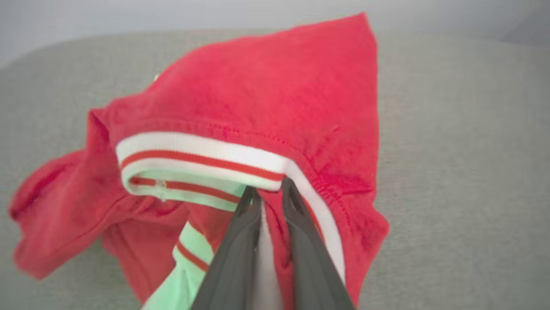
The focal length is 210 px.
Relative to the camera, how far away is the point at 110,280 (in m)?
0.146

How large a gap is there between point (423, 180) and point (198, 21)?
17.50 inches

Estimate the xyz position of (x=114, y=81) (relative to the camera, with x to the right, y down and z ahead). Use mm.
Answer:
(-177, -75, 227)

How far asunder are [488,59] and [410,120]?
0.219 meters

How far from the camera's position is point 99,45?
0.839 ft

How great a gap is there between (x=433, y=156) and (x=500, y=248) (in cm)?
9.5

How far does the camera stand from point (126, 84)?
0.735 ft

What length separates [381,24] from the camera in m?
0.415

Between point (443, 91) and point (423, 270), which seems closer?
point (423, 270)

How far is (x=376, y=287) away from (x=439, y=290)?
5.2 centimetres

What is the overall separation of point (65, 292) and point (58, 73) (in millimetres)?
236

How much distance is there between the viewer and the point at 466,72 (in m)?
0.274

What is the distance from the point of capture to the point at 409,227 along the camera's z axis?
173 millimetres

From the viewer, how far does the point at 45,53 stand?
9.69 inches

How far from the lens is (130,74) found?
23.2 cm

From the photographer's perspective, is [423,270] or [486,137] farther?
[486,137]

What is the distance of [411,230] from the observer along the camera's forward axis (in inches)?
6.77

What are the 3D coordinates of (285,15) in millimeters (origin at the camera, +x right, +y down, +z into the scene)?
(22, -255, 396)

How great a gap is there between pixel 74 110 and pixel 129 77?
2.52 inches

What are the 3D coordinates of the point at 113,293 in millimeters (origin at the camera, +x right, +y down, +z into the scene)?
(-114, 102, 143)
